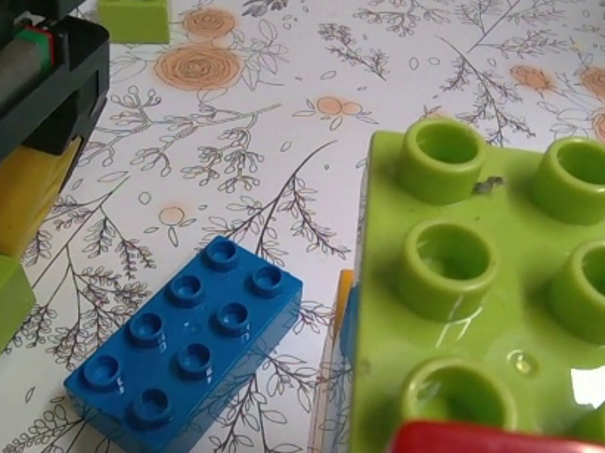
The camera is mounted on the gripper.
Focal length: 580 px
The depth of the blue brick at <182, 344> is 148 millimeters.
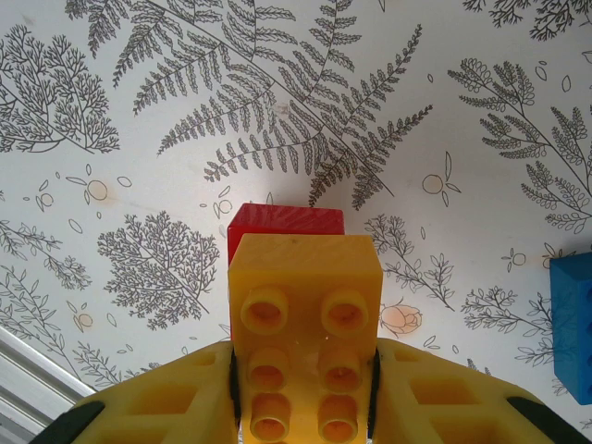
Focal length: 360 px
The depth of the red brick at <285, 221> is 112 millimeters.
